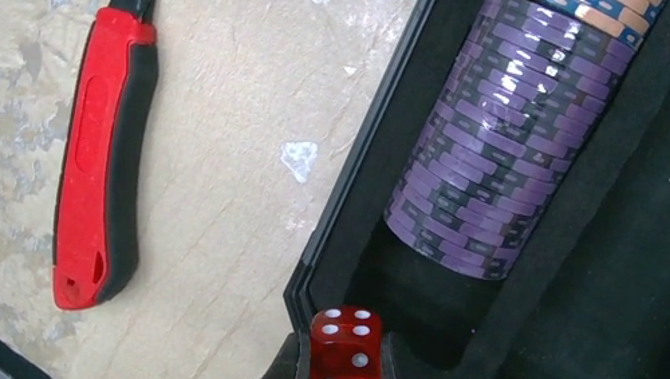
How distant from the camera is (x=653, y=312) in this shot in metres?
0.166

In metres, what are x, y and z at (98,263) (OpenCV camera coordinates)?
(-0.109, 0.034, 0.272)

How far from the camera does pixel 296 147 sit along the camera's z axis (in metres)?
0.241

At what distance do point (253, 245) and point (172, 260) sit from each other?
0.047 meters

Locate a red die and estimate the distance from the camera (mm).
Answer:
(345, 352), 132 mm

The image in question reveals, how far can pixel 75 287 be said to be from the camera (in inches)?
10.91

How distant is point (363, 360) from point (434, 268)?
0.066 metres

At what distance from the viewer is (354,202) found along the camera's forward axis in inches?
6.97

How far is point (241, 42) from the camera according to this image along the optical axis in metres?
0.244

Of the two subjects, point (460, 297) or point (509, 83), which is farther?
point (460, 297)

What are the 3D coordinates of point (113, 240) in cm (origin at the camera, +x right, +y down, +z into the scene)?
(-10.1, 2.3, 26.9)

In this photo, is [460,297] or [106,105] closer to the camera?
[460,297]

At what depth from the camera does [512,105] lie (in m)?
0.137

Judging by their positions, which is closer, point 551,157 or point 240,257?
point 551,157

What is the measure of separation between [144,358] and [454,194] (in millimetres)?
213

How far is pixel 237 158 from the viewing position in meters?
0.254

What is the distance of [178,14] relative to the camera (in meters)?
0.254

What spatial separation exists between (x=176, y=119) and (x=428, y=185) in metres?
0.150
